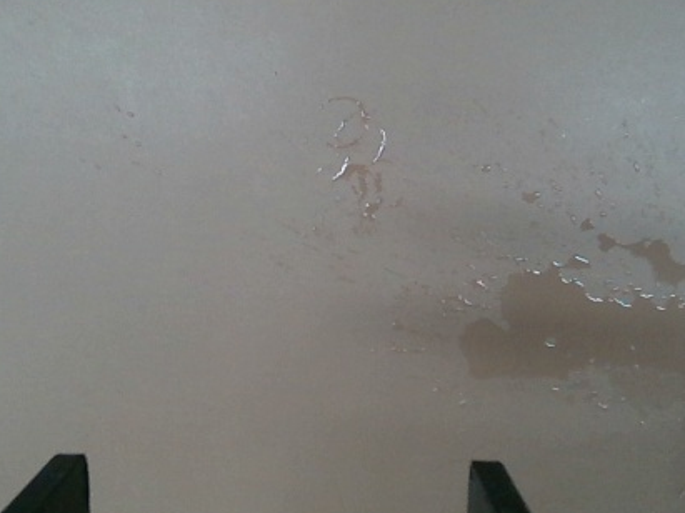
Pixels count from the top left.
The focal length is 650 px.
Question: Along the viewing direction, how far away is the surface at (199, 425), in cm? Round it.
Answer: 63 centimeters

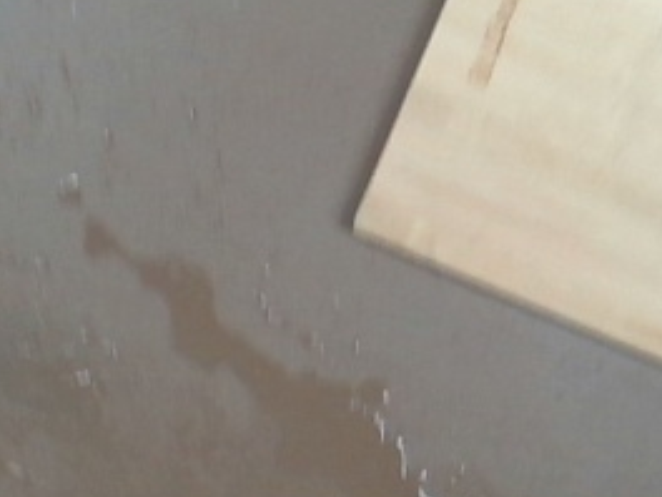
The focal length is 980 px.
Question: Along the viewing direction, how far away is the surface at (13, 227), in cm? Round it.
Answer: 45 centimeters

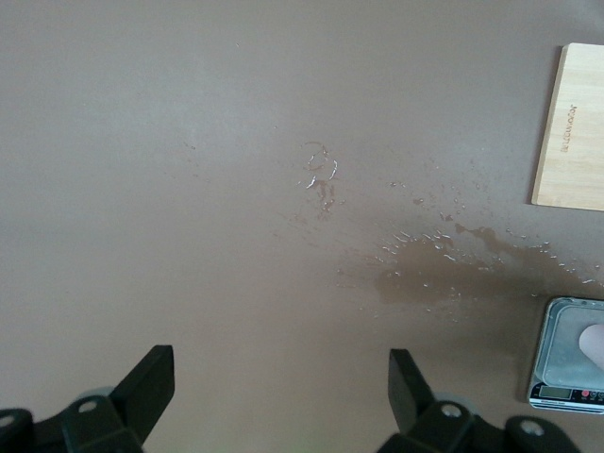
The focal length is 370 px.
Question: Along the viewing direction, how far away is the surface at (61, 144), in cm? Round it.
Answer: 58 centimeters

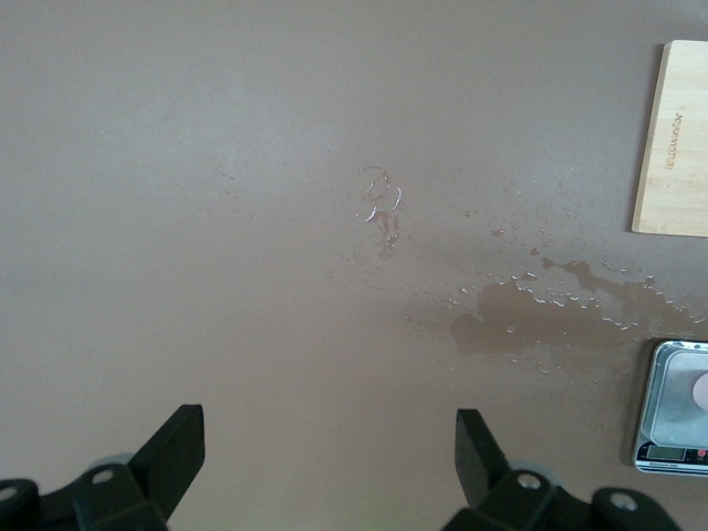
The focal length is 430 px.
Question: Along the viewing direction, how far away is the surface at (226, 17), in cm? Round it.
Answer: 54 centimeters

